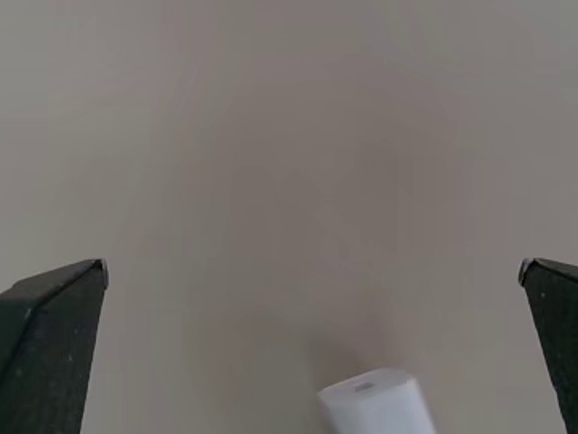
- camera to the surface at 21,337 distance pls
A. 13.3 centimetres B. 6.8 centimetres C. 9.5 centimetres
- B
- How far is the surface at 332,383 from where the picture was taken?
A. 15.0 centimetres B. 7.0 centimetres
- A
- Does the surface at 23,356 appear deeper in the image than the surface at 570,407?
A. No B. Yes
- A
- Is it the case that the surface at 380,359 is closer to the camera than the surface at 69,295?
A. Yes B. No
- B
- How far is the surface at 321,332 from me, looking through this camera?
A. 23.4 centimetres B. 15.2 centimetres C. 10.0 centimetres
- B
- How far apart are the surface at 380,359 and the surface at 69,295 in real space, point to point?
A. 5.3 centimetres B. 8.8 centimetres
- B
